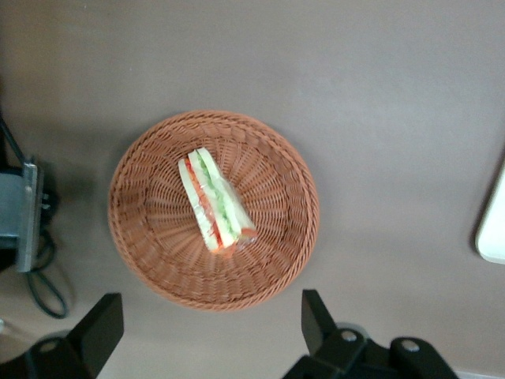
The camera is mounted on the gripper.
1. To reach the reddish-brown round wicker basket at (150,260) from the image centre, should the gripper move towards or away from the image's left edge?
Towards
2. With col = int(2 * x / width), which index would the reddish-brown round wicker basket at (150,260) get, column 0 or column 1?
Column 0
